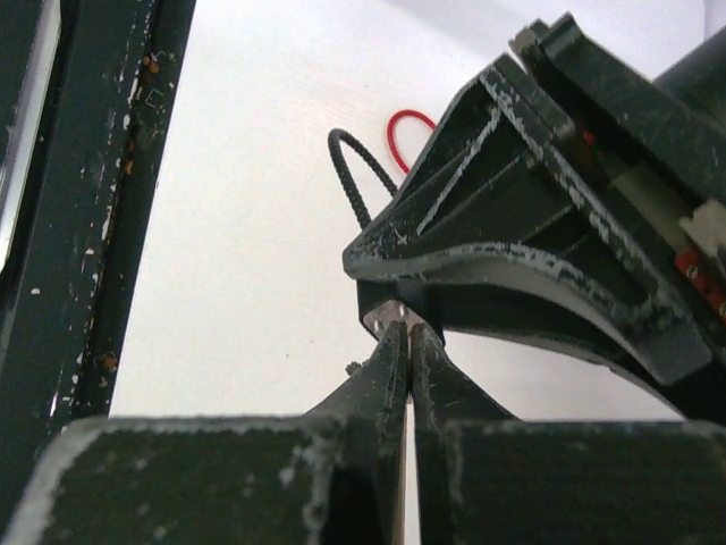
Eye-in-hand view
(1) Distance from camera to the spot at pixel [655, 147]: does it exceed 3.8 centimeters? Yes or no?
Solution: Yes.
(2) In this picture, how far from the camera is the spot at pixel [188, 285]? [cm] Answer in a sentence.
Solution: The estimated depth of the spot at pixel [188, 285] from the camera is 37.3 centimeters.
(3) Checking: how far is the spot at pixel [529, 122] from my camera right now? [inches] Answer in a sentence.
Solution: Measured from the camera, the spot at pixel [529, 122] is 4.4 inches away.
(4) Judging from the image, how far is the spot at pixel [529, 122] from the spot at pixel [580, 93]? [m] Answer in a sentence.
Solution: The Euclidean distance from the spot at pixel [529, 122] to the spot at pixel [580, 93] measures 0.020 meters.
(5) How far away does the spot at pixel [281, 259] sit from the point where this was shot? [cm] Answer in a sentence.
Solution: The camera sees the spot at pixel [281, 259] at a depth of 40.3 centimeters.
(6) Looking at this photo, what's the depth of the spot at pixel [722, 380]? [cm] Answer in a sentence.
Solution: The spot at pixel [722, 380] has a depth from the camera of 10.6 centimeters.
